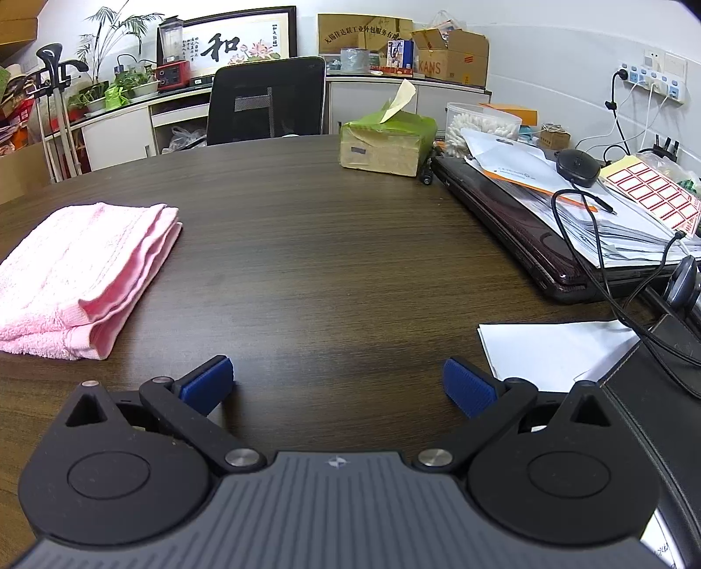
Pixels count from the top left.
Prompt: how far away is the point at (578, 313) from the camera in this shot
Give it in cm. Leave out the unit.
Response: 18.6

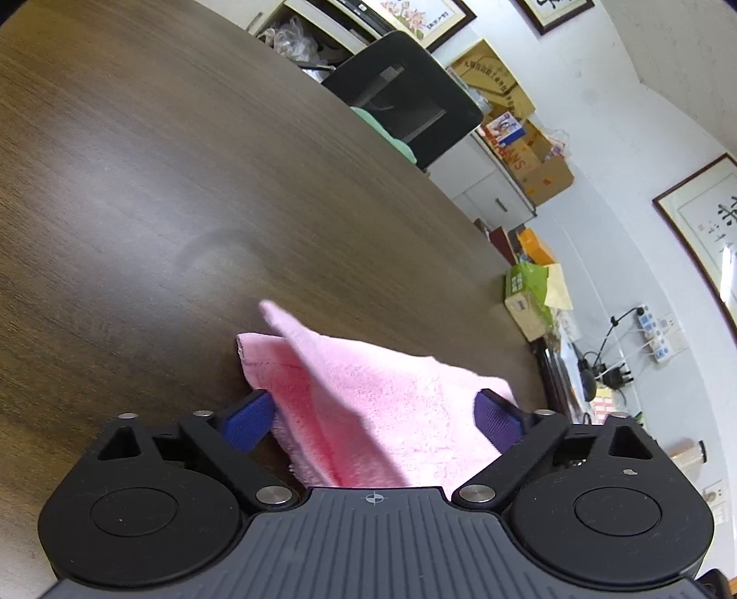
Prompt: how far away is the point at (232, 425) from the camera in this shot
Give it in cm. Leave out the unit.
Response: 10.1

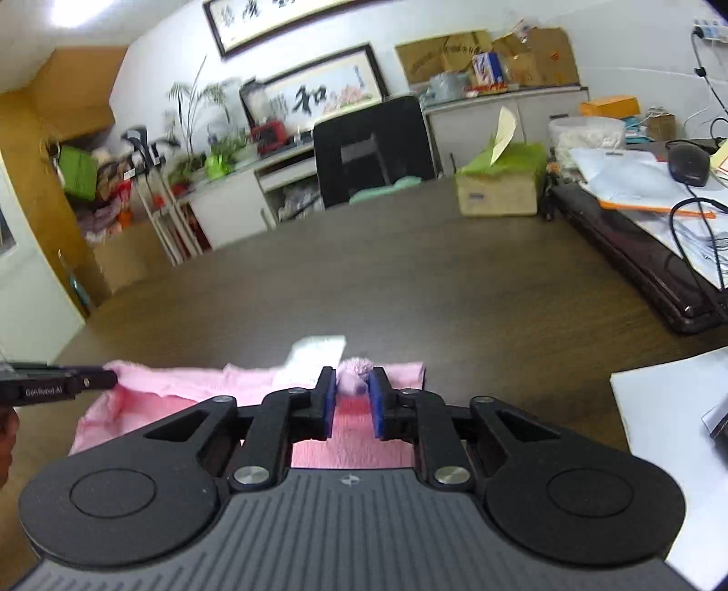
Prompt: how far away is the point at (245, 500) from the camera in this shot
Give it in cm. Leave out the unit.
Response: 4.9

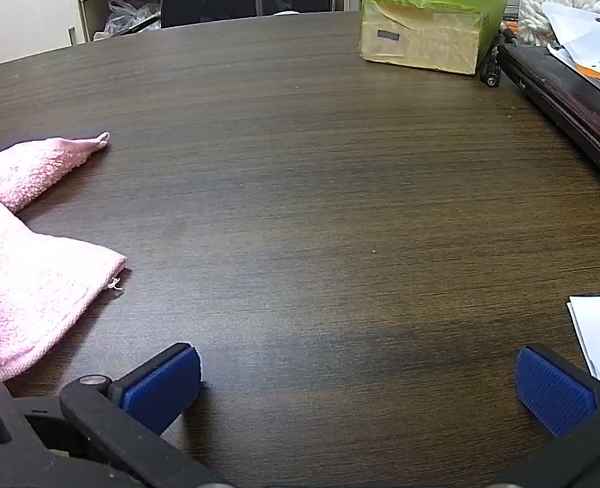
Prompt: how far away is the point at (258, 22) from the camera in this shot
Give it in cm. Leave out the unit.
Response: 50.0

